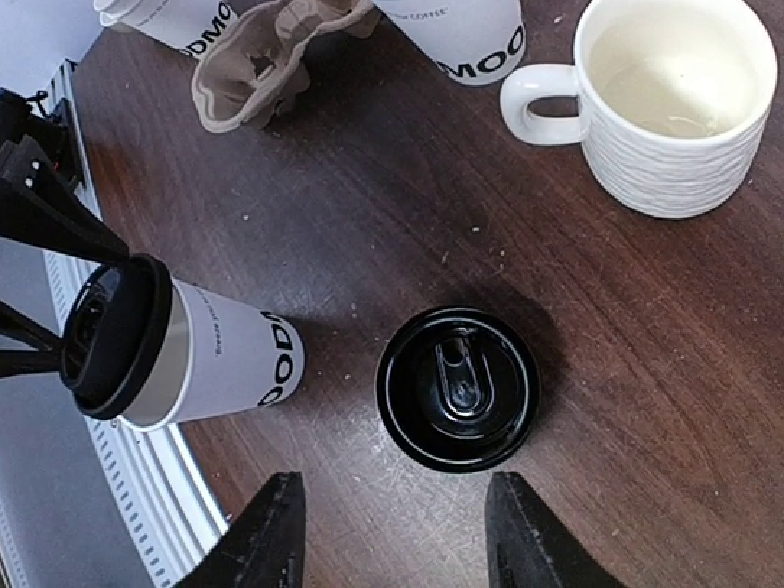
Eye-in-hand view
gripper tip distance to the cream mug ... 25.4cm
L/R of the loose black lid w.r.t. gripper ... right
gripper tip distance to the cup ... 16.4cm
jaw tips to the loose black lid forward along the gripper's axis ... 13.7cm
